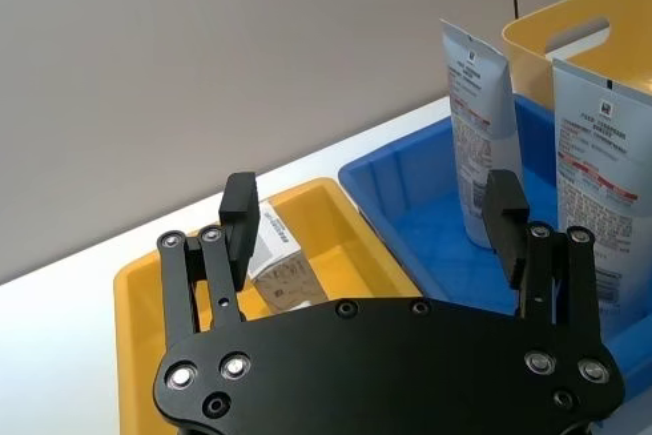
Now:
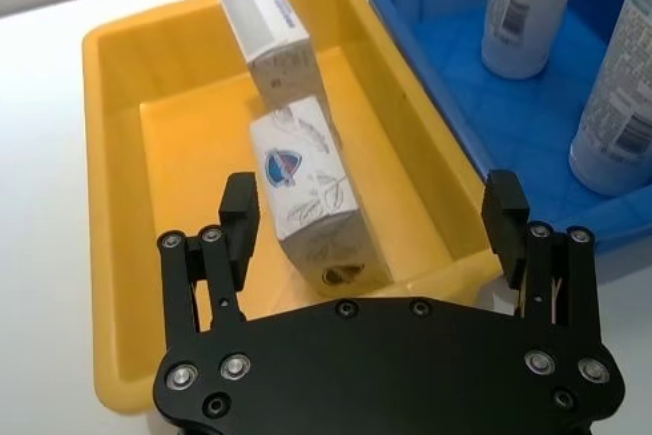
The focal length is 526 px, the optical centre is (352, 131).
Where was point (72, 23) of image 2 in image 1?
[103, 261]
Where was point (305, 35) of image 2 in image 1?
[297, 247]
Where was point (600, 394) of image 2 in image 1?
on the gripper
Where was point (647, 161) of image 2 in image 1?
[625, 308]
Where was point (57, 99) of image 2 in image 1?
[90, 335]
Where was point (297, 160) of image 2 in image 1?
hidden
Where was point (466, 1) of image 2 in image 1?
[444, 186]
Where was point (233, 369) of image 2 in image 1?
on the gripper
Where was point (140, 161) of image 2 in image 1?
hidden
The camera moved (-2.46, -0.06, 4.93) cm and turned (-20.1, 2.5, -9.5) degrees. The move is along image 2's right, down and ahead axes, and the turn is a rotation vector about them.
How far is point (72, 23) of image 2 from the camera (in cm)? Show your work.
Same point in image 1: (103, 261)
Lens distortion: small
Corrected for the turn = (103, 261) rotated by (20.1, -2.5, 9.5) degrees = (74, 30)
Shift in y = 30 - 23 = 7 px, too small to triangulate
Depth ≈ 45.0 cm
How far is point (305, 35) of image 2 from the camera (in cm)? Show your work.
Same point in image 1: (297, 247)
Lens distortion: small
Corrected for the turn = (297, 247) rotated by (20.1, -2.5, 9.5) degrees = (271, 49)
Shift in x = 271 - 305 = -34 px
Pixels from centre = 271 - 352 = -81 px
Depth = (focal length * move right - pixels from centre * move ahead) / shift = (526 * (-2.46) - (-81) * 4.93) / (-34) = (-1293.96 - (-399.33)) / (-34) = -894.63 / (-34) = 26.3 cm
